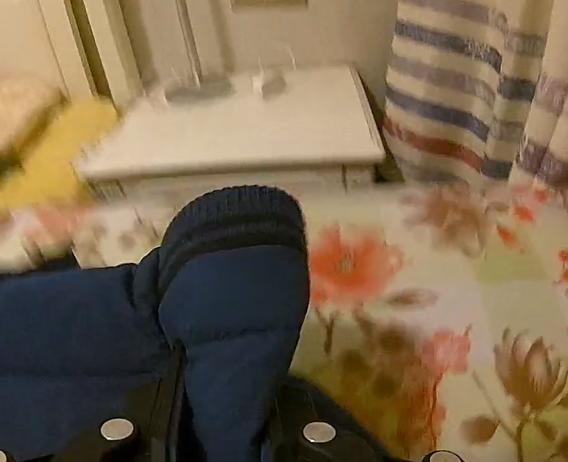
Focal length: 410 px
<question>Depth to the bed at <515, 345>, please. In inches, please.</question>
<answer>~8.1 in.</answer>
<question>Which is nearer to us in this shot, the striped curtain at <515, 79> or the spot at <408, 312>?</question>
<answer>The spot at <408, 312>.</answer>
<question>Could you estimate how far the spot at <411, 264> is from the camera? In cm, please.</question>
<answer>~25.8 cm.</answer>
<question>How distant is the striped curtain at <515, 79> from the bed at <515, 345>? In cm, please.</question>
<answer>~37.9 cm.</answer>
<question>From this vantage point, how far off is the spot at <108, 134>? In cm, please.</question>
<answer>~79.3 cm.</answer>
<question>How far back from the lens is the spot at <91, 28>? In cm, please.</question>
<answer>~85.2 cm.</answer>
